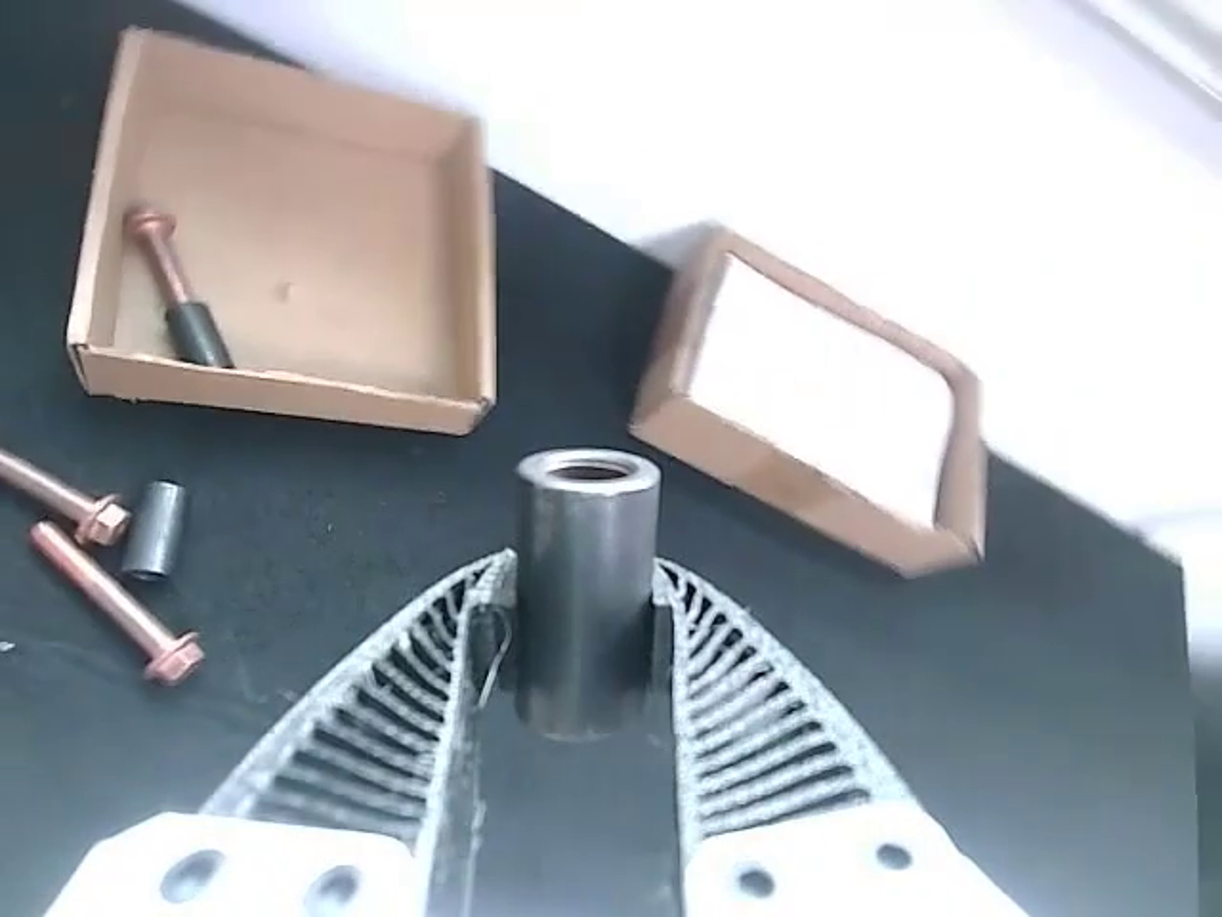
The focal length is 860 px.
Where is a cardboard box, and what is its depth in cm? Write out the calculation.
Location: (329, 205)
Opposite edges: (272, 411), (328, 80)
Apparent size = sqrt((328 - 272)**2 + (411 - 80)**2) = 336 px
Actual size ~ 15.1 cm
Depth = focal length * actual size / apparent size = 860 * 15.1 / 336 = 38.6 cm
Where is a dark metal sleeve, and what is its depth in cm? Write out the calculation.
Location: (587, 511)
Opposite edges: (585, 738), (589, 450)
Apparent size = sqrt((589 - 585)**2 + (738 - 450)**2) = 288 px
Actual size ~ 4.2 cm
Depth = focal length * actual size / apparent size = 860 * 4.2 / 288 = 12.5 cm
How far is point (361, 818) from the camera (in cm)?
8.4
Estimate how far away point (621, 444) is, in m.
0.435
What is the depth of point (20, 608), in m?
0.304
